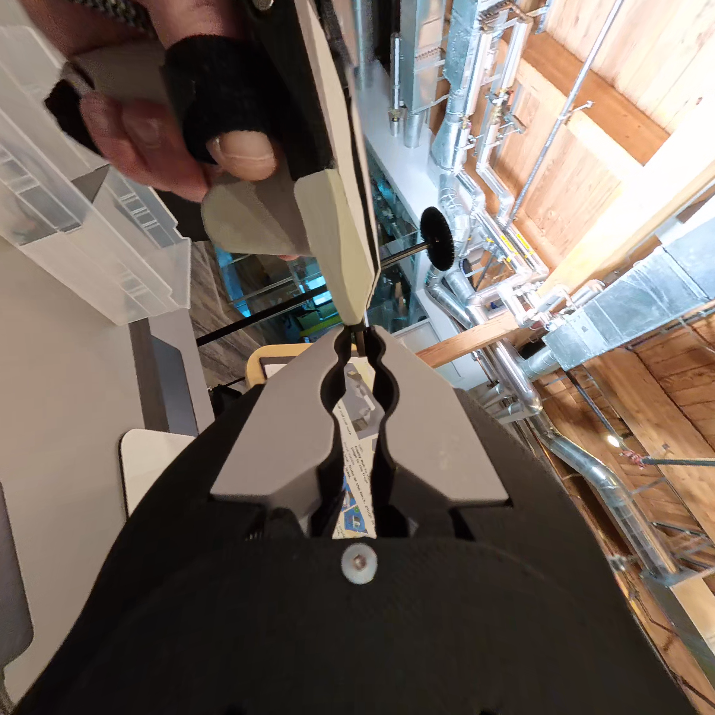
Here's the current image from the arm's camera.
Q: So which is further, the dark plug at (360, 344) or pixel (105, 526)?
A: pixel (105, 526)
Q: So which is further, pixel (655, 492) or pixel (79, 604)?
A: pixel (655, 492)
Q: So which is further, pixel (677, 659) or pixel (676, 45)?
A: pixel (677, 659)
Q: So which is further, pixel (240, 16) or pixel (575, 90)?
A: pixel (575, 90)
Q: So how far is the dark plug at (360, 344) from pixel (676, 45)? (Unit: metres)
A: 2.934
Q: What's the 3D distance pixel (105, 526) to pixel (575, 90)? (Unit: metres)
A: 2.850
